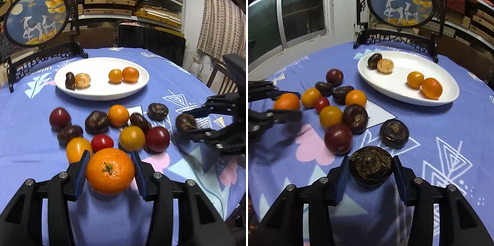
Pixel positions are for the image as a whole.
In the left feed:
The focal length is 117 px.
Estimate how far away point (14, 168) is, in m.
0.134
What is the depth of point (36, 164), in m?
0.146
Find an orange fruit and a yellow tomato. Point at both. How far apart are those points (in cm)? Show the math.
Orange fruit: at (118, 115), depth ≈ 18.3 cm
Yellow tomato: at (132, 138), depth ≈ 15.1 cm
Gap across the image ≈ 3.6 cm
Depth gap = 18.3 - 15.1 = 3.2 cm
Straight-line distance = √(gap across the image² + depth gap²) = √(3.6² + 3.2²) = 4.8 cm
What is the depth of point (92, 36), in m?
0.952
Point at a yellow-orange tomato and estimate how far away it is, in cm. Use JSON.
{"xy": [78, 149], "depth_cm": 13.7}
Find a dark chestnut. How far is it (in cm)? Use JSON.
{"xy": [70, 80], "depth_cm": 23.8}
